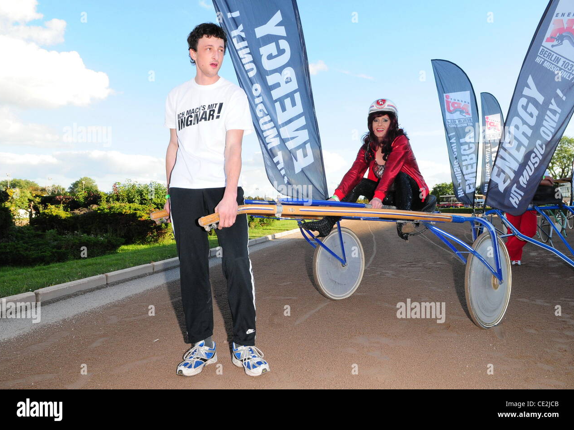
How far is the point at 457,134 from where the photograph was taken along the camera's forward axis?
14521mm

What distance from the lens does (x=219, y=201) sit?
2.83 m

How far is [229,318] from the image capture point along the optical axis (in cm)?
440

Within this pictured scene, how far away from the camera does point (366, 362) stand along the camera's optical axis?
313 centimetres

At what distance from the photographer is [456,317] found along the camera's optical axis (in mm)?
4352

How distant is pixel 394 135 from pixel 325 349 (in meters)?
2.65

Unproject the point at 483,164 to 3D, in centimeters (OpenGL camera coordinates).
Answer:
(793, 202, -1600)

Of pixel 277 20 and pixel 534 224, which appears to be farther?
pixel 534 224

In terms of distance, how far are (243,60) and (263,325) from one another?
3.44 m

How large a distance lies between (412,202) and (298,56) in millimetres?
2547

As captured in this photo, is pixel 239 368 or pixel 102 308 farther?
pixel 102 308

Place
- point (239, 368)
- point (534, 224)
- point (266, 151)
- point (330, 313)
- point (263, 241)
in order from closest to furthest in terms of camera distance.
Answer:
point (239, 368), point (330, 313), point (266, 151), point (534, 224), point (263, 241)

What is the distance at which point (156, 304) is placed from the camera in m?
5.30

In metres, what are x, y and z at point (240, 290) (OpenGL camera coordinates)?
(-0.32, -0.53, -2.78)

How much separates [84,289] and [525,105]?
766 centimetres

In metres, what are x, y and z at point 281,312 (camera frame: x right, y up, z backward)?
(-0.06, -1.16, -4.68)

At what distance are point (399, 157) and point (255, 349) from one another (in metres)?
2.74

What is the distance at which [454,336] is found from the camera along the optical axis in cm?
376

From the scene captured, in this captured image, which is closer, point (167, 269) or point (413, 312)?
point (413, 312)

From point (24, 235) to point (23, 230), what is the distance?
0.51 meters

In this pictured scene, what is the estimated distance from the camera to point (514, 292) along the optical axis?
5.71 meters

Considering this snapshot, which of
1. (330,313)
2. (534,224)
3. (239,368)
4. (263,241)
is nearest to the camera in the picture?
(239,368)

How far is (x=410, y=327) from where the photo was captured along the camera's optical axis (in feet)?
13.4
